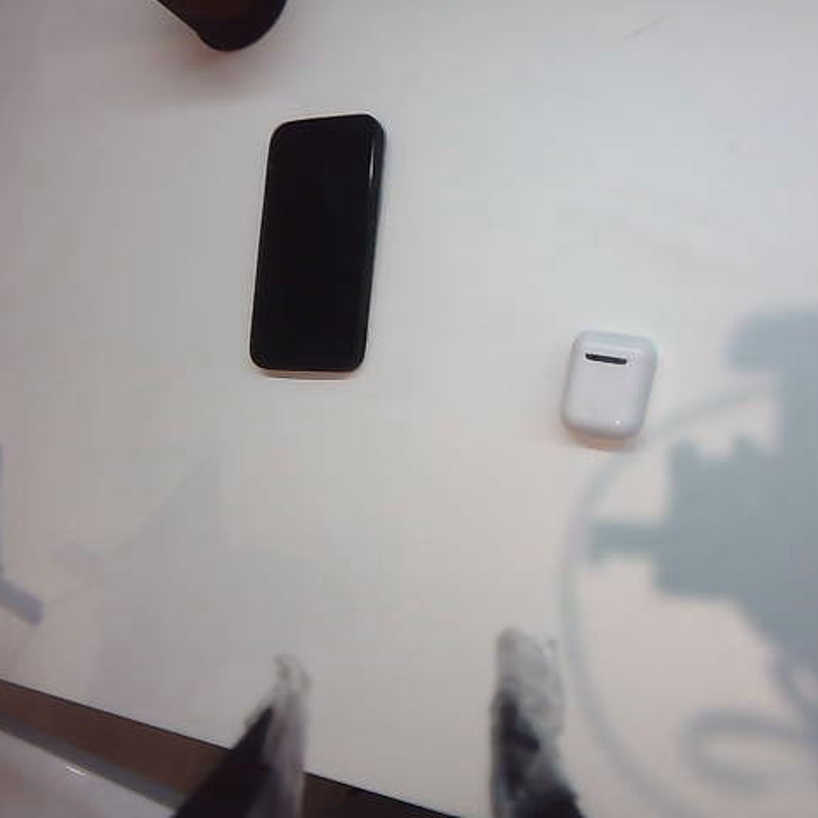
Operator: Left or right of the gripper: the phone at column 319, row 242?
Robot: Confirmed: left.
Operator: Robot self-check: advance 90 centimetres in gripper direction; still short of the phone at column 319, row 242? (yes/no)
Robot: No.
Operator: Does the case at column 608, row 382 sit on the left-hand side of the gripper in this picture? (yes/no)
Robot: No.
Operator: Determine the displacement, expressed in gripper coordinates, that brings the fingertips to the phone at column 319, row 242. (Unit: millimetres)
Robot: Move 95 millimetres to the left, 87 millimetres down and 408 millimetres forward.
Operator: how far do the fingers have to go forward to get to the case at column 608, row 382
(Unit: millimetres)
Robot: That'd be 287 millimetres.
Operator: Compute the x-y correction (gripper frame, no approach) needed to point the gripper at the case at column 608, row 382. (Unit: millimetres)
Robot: The sideways and vertical offset from the gripper's axis to the case at column 608, row 382 is 74 millimetres to the right and 118 millimetres down.
